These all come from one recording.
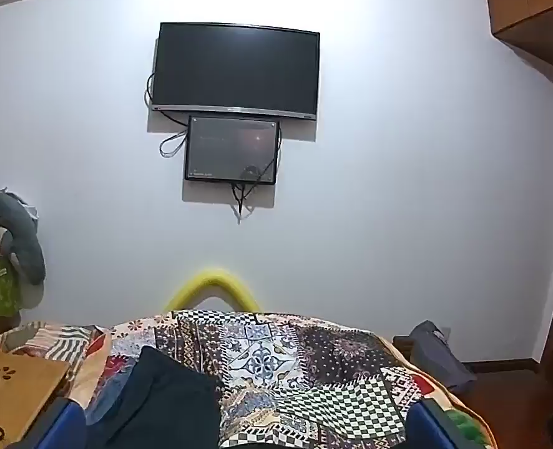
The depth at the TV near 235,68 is 5.3 feet.
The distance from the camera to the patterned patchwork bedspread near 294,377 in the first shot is 2.8 feet.
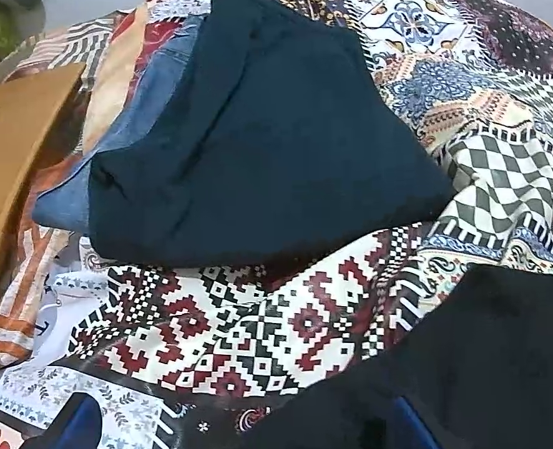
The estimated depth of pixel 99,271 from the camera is 0.8 feet.
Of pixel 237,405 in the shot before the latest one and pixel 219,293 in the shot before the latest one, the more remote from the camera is pixel 219,293 in the shot before the latest one.
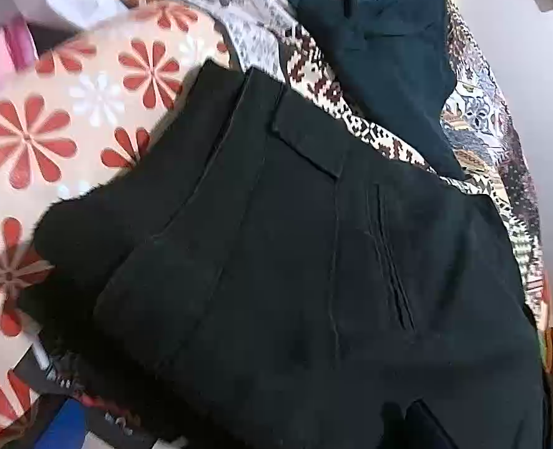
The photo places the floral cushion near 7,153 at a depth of 0.4 feet.
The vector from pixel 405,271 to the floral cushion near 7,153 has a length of 0.6 feet.
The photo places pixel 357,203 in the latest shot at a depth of 0.6 feet.
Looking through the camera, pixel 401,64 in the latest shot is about 1.3 feet away.
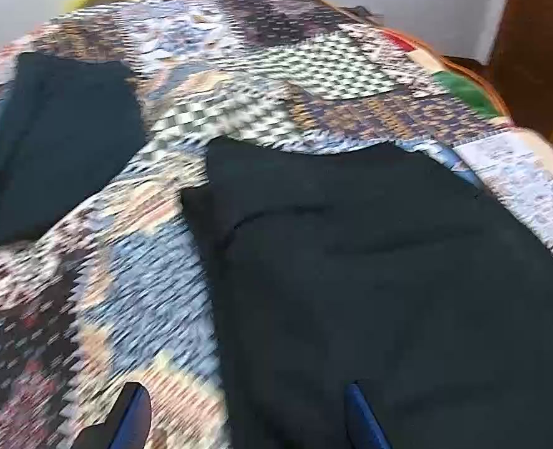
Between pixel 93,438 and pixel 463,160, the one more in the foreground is pixel 93,438.
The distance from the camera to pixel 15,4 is 3.4 feet.
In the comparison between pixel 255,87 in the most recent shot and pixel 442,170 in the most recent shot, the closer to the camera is pixel 442,170 in the most recent shot.
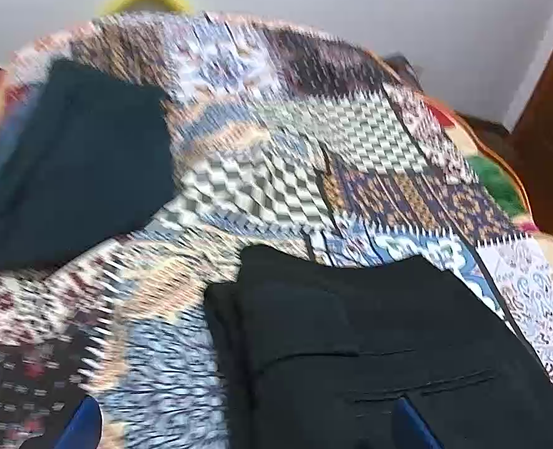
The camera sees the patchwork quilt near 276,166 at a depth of 1.3 feet.
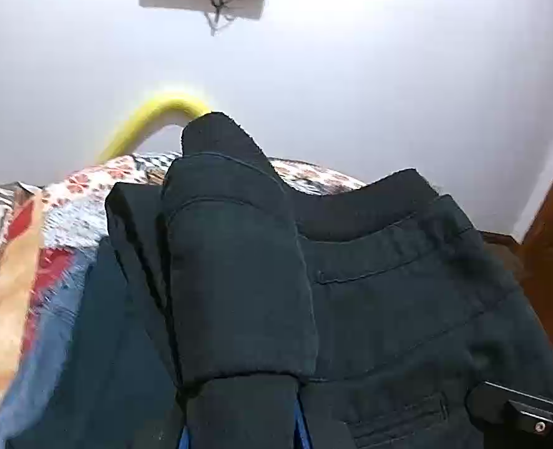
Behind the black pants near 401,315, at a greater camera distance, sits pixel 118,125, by 3.7 feet.
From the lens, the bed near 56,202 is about 1.8 feet away.
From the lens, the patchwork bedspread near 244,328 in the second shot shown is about 0.7 feet away.
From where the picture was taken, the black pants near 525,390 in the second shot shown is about 0.4 feet away.
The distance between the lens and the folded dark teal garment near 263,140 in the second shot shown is 1.0 feet.
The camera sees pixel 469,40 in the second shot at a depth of 1.6 feet.
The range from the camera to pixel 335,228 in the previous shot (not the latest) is 1.2 feet.
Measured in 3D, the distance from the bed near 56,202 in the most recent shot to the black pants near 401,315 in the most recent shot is 1.9 feet.
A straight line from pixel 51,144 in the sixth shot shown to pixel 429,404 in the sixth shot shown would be 4.8 feet long.
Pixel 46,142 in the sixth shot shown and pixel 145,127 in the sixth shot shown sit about 1.3 feet from each other.
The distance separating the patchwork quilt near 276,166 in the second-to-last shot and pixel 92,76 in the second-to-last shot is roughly 1.0 feet.
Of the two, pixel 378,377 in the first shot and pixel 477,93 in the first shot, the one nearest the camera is pixel 378,377 in the first shot.
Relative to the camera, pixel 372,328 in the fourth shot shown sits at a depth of 0.5 feet.
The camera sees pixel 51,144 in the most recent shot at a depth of 4.1 feet.
